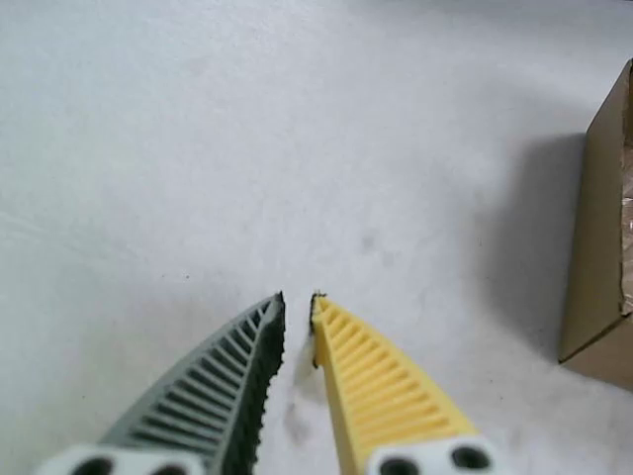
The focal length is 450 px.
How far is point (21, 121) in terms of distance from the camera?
29.2cm

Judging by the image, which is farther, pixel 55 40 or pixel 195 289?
pixel 55 40

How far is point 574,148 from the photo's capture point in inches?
9.85

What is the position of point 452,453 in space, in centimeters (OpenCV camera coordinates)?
(2.3, 3.7, 7.7)

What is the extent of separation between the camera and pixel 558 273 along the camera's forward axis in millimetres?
209

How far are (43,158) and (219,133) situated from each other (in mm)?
107

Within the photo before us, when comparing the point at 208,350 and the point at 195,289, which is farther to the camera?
the point at 195,289

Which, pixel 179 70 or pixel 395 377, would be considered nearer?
pixel 395 377

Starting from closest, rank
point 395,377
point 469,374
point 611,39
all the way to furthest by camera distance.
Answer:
point 395,377 → point 469,374 → point 611,39

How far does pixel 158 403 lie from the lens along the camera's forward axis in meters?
0.089

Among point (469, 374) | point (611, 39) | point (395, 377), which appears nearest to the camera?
point (395, 377)

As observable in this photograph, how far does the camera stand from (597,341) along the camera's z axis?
0.535 ft

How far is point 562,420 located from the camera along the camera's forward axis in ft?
0.569

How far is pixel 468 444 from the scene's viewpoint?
0.078 meters

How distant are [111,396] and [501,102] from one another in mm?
265

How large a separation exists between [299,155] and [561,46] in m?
0.198

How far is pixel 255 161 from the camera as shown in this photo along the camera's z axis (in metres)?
0.260

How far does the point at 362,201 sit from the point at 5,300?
18.5 cm

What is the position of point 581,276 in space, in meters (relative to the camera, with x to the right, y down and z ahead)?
(0.114, 0.016, 0.194)

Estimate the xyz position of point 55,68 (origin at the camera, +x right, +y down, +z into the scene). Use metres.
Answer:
(-0.187, -0.122, 0.320)

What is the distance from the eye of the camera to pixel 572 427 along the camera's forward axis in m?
0.172

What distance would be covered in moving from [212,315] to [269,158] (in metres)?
0.101
